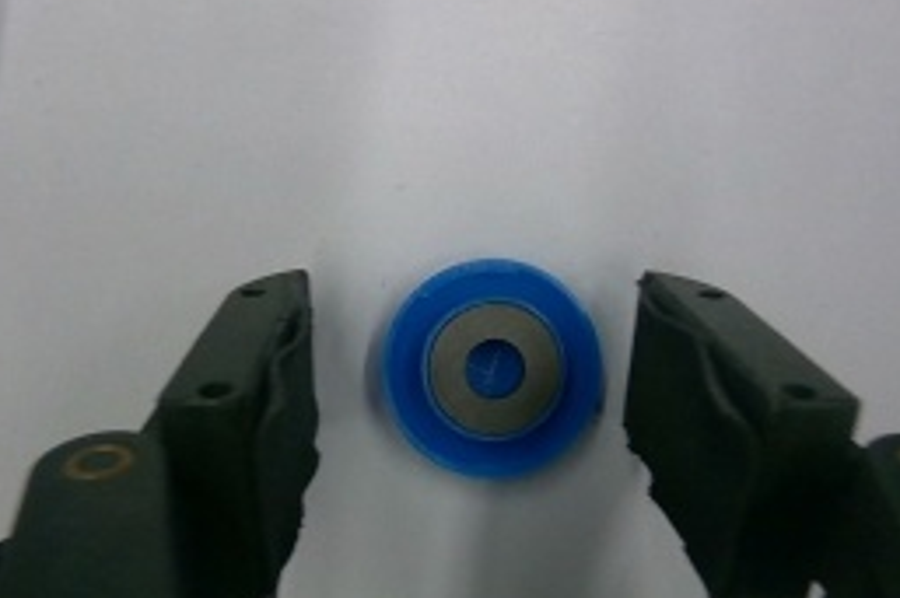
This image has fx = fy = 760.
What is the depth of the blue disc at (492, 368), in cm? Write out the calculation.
Real span ≈ 2.9 cm
Endpoints: (492, 260), (492, 477)
Span in pixels = 477 - 260 = 217 px
Depth = focal length * real span / span in pixels = 760 * 2.9 / 217 = 10.2 cm
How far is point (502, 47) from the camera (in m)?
0.107
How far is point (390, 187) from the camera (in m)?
0.107
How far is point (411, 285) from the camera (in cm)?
10.8
